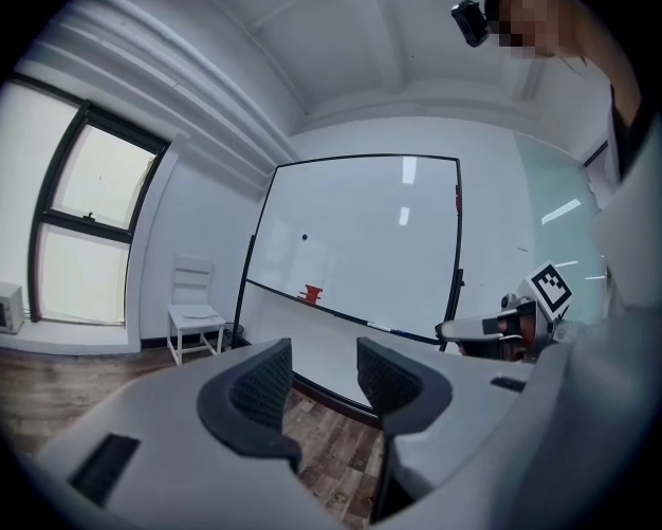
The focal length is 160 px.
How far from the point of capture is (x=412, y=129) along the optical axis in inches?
42.21

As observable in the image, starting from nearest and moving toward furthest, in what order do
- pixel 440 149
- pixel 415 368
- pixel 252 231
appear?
pixel 415 368
pixel 440 149
pixel 252 231

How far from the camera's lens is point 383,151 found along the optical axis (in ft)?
3.77

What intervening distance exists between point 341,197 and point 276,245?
496mm

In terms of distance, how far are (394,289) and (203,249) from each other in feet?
5.10

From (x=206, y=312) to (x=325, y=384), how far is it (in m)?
1.12

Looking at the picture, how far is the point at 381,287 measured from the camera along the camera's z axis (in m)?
0.71

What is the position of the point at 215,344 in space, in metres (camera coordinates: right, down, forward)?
(-1.178, 0.820, 1.332)

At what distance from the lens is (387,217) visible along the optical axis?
0.75 meters

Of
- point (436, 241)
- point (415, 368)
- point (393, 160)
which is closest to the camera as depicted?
point (415, 368)

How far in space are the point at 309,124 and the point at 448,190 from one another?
2140 millimetres

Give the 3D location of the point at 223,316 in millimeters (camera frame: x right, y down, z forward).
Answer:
(-1123, 551, 1457)

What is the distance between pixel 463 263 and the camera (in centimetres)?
83.8

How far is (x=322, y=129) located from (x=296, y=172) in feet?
3.32

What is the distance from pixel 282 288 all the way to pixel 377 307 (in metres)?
0.54

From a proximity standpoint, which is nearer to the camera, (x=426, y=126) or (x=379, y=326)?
(x=379, y=326)

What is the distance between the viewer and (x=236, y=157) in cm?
129.1

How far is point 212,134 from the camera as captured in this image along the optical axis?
1.00m

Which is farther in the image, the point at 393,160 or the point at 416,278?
the point at 393,160

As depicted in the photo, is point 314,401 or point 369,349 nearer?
point 369,349

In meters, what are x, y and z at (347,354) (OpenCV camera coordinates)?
(0.115, 0.623, 1.027)

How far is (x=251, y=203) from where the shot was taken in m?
1.60

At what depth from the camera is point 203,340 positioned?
1235 mm
